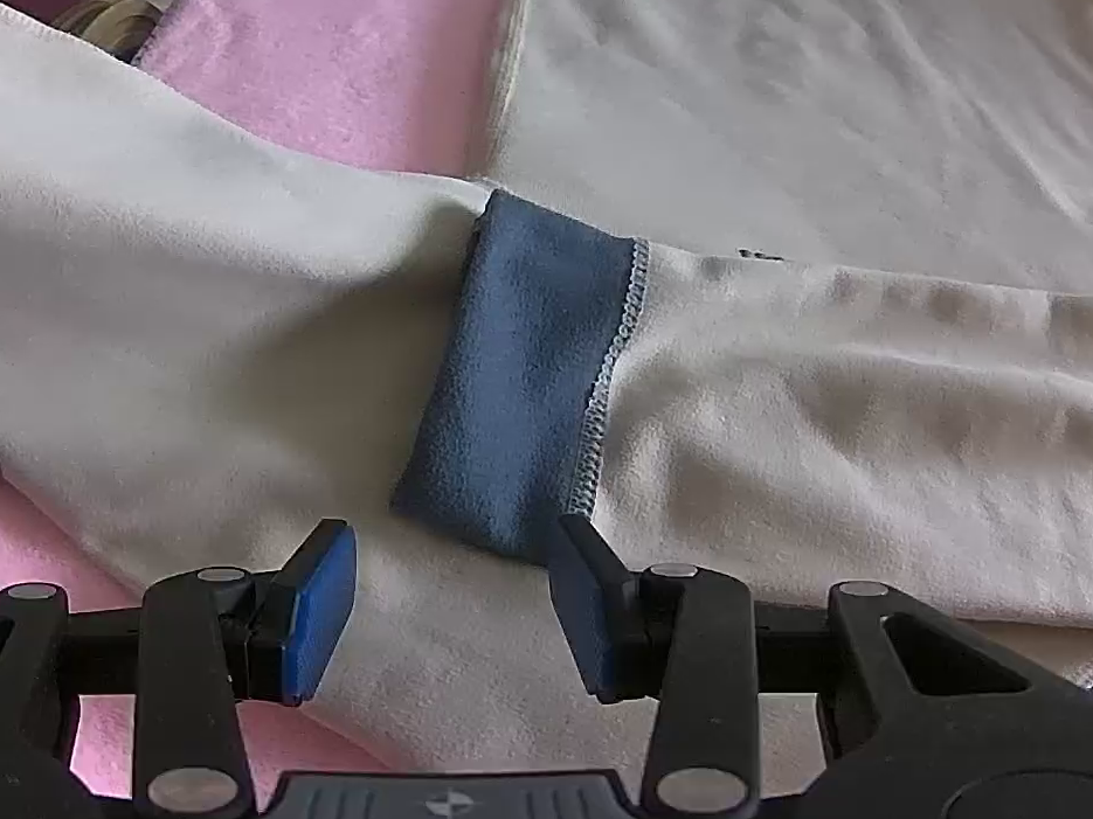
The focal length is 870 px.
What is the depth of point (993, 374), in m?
0.210
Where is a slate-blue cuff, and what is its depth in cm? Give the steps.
Pixel: (516, 372)
Opposite edges: (446, 357), (603, 405)
Apparent size = sqrt((603 - 446)^2 + (405 - 357)^2) = 164 px
True size: about 3.9 cm
Distance = focal length * true size / apparent size = 870 * 3.9 / 164 = 20.7 cm
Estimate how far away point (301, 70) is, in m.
0.308
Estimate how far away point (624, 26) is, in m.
0.332
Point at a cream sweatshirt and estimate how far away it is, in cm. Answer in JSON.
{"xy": [855, 68], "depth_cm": 32.8}
